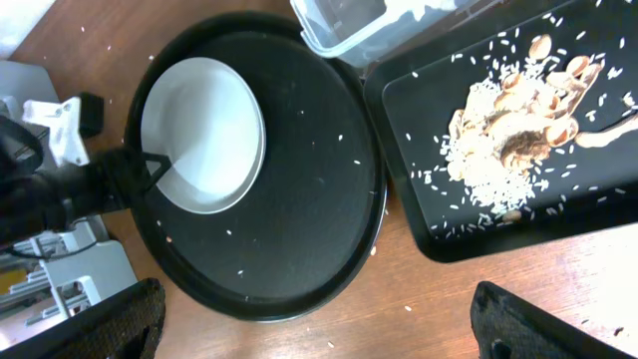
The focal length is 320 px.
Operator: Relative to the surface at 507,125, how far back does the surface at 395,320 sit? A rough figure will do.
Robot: 0.07m
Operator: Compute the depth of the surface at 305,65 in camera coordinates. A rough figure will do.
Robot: 0.35m
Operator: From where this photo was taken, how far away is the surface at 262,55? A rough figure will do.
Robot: 0.37m
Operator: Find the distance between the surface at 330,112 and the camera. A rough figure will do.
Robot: 0.35m
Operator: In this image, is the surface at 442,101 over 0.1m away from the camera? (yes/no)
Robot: yes
